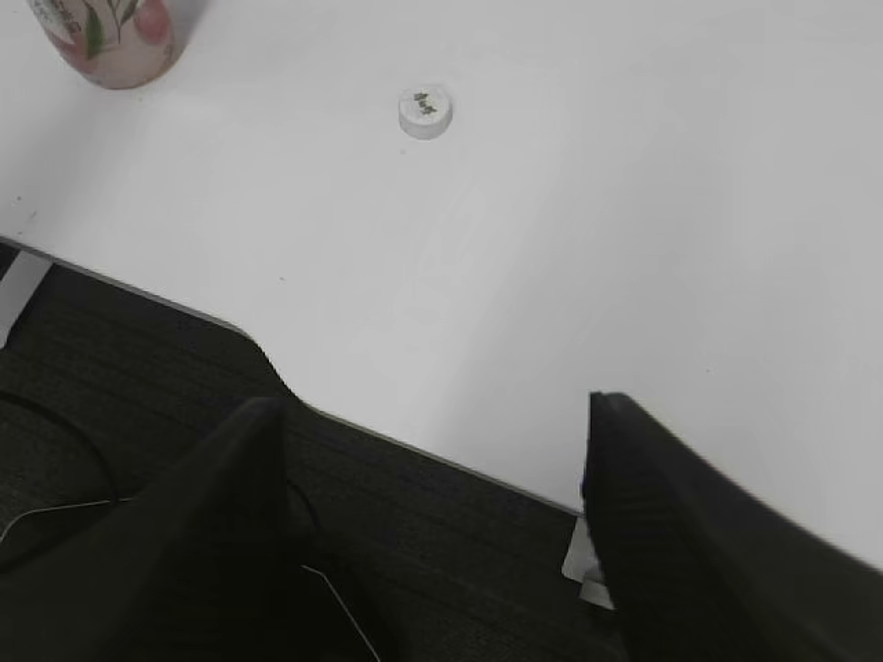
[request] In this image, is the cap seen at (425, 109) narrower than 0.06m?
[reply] yes
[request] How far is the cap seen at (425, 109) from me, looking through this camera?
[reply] About 14.7in.
